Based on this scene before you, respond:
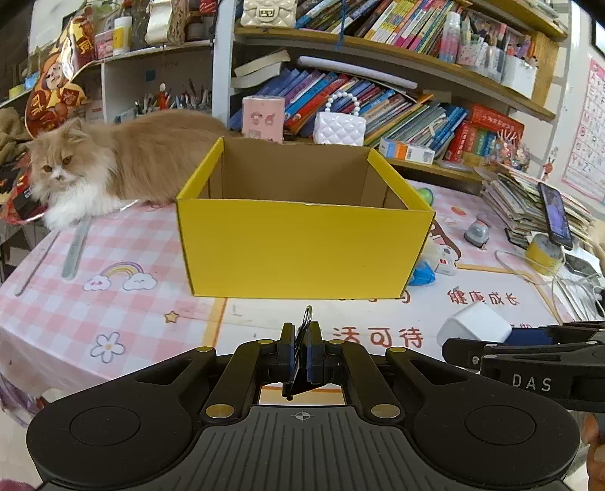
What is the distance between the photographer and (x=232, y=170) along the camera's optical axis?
41.5 cm

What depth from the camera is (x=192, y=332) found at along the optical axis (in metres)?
0.253

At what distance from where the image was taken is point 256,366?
8.3 cm

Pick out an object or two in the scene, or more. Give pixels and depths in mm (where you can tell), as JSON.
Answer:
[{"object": "long-haired cat", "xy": [114, 162], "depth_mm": 382}, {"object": "black binder clip", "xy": [299, 359]}, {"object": "plug", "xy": [475, 325], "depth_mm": 167}, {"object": "yellow cardboard box", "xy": [303, 246], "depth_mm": 260}]

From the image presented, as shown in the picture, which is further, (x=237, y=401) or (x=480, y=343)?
(x=480, y=343)

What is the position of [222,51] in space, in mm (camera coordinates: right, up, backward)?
(-186, 475, -495)

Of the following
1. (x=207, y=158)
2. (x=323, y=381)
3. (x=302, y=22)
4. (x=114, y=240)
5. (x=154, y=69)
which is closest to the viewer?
(x=323, y=381)

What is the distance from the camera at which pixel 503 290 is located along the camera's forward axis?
1.171 feet

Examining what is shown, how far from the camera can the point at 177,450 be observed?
4.4 cm

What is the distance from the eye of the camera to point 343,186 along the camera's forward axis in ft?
1.464

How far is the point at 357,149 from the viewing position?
41.0cm

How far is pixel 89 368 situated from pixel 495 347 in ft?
1.056

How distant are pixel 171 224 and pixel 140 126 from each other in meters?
0.224

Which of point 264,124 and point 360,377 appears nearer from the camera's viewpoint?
point 360,377

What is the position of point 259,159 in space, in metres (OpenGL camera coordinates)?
(-0.069, 0.154, -0.412)

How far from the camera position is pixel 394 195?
0.330 metres

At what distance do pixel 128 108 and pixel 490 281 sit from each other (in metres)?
1.087

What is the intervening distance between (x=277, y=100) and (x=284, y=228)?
375 mm
